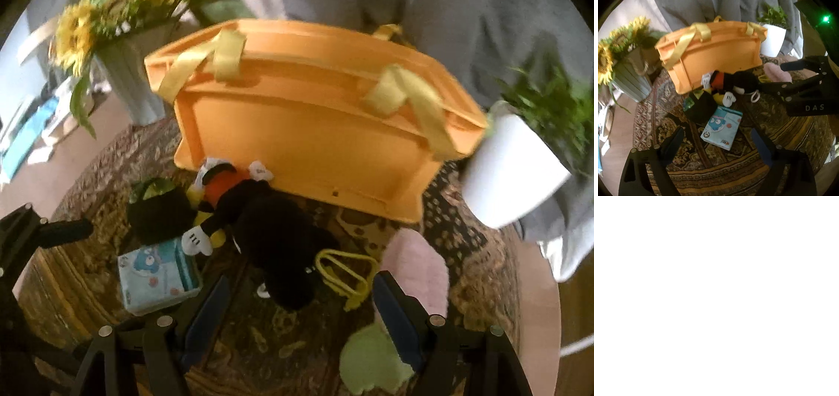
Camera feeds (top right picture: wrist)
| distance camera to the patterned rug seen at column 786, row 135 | 14.5 centimetres |
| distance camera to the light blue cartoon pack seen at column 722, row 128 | 14.5 centimetres |
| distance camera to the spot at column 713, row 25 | 13.1 centimetres |
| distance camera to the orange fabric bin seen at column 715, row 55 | 19.8 centimetres |
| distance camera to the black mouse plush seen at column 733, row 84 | 18.3 centimetres |
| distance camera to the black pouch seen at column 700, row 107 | 14.6 centimetres |
